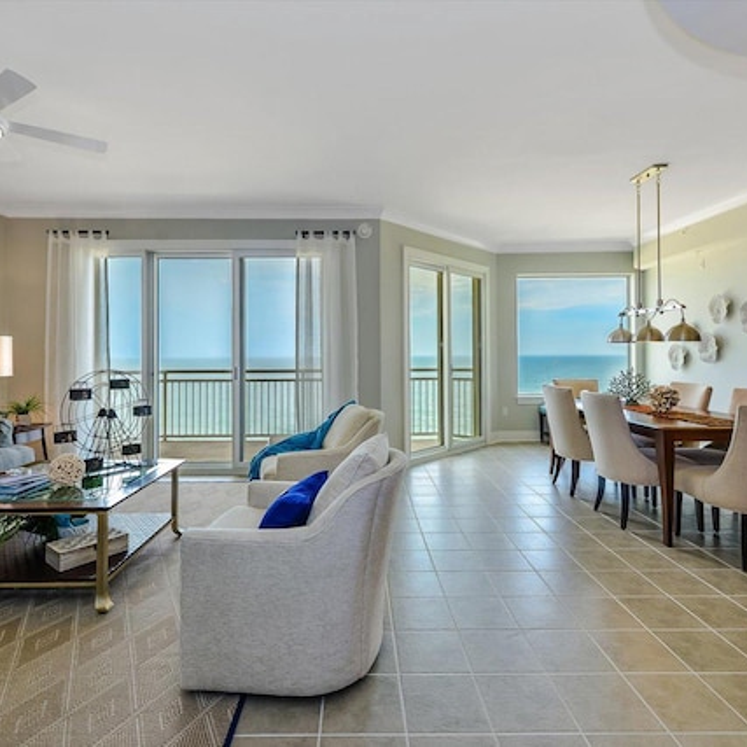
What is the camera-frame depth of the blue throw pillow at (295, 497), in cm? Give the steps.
Edges: (259, 528), (328, 471)
Actual size across the line of sight: about 33.1 cm
Size in pixels = sqrt((328 - 259)^2 + (528 - 471)^2) = 89 px
Focal length: about 520 px
Distance = focal length * actual size / size in pixels = 520 * 33.1 / 89 = 193.4 cm
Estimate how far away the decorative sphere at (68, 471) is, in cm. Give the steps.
Edges: (47, 469), (85, 469)
Actual size across the line of sight: about 19.2 cm
Size in pixels = 85 - 47 = 38 px
Distance = focal length * actual size / size in pixels = 520 * 19.2 / 38 = 262.7 cm
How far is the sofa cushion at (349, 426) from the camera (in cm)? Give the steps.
Edges: (360, 404), (327, 449)
Actual size across the line of sight: about 37.1 cm
Size in pixels = sqrt((360 - 327)^2 + (449 - 404)^2) = 56 px
Distance = focal length * actual size / size in pixels = 520 * 37.1 / 56 = 344.5 cm
